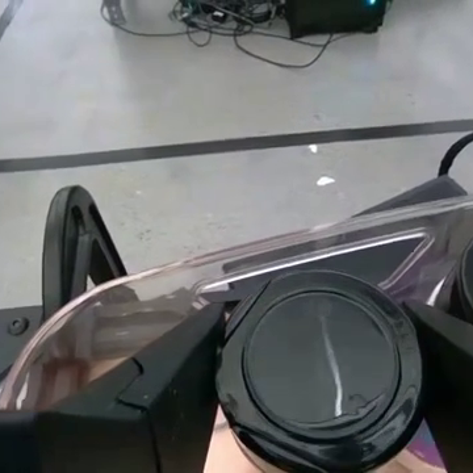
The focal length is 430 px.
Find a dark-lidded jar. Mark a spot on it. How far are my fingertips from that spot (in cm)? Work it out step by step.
Where the fingertips would meet: pixel (309, 315), depth ≈ 11.0 cm
Dark-lidded jar: pixel (323, 363), depth ≈ 8.5 cm
Forward = object depth − fingertip depth = 8.5 − 11.0 = -2.5 cm
Right of the fingertips ≈ 0.1 cm
Down from the fingertips ≈ 0.5 cm
Distance = √(forward² + right² + down²) = √((-2.5)² + 0.1² + 0.5²) = 2.6 cm
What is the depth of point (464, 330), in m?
0.085
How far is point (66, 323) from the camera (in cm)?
10.7
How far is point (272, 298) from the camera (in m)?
0.093
